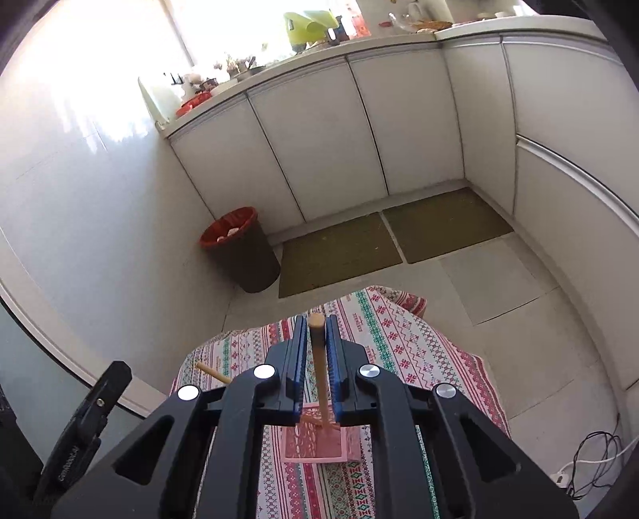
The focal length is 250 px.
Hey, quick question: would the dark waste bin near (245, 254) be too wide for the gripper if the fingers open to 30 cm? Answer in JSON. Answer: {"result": false}
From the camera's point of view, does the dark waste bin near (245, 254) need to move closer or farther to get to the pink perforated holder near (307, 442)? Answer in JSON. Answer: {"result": "closer"}
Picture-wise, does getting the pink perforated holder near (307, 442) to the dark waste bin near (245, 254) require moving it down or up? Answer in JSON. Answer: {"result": "up"}
